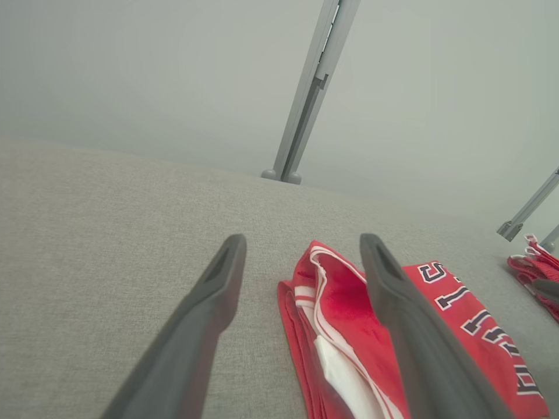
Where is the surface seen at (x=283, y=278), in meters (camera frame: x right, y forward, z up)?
(0.004, 0.266, -0.065)

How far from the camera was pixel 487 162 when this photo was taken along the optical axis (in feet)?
2.89

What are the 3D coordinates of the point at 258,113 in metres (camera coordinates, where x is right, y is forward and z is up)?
(-0.047, 0.688, 0.226)

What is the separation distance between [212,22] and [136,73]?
18.2 centimetres

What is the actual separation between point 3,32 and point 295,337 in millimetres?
710

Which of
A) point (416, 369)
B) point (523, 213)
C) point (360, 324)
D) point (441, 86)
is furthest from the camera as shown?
point (523, 213)

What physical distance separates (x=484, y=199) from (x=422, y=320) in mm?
1164

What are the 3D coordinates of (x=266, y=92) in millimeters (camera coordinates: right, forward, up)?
(-28, 666, 266)

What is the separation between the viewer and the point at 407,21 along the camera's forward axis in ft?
2.06

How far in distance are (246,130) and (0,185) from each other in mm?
492

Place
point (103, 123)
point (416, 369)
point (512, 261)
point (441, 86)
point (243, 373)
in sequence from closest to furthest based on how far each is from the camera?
point (416, 369), point (243, 373), point (512, 261), point (103, 123), point (441, 86)

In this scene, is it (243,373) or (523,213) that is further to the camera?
(523,213)

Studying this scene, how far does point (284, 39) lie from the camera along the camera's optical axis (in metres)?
0.61

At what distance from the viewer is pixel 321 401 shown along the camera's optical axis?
6.98 inches

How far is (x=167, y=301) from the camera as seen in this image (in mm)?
218

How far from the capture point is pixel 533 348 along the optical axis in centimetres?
28.9

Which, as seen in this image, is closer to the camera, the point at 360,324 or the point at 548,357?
the point at 360,324

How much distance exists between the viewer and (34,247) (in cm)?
22.7

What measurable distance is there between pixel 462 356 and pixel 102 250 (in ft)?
0.85

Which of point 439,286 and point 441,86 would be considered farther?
point 441,86

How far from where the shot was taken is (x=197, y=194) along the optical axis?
1.153 feet

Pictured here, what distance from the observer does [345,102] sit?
2.350ft

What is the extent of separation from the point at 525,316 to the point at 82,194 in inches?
21.35
